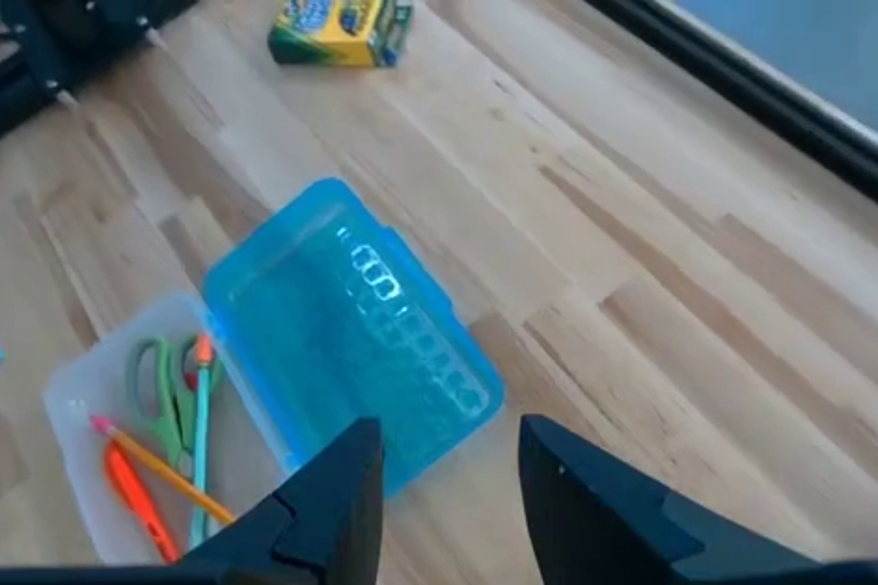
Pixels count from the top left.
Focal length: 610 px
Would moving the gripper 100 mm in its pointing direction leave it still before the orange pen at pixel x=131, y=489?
Yes

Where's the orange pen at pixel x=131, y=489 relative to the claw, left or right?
Left

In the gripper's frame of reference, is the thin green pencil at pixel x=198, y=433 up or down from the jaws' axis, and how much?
Down: 153 mm

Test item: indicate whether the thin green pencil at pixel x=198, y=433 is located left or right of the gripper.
Left

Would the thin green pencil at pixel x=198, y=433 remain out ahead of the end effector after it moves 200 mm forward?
Yes

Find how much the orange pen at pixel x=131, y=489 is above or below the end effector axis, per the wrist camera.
Down: 196 mm

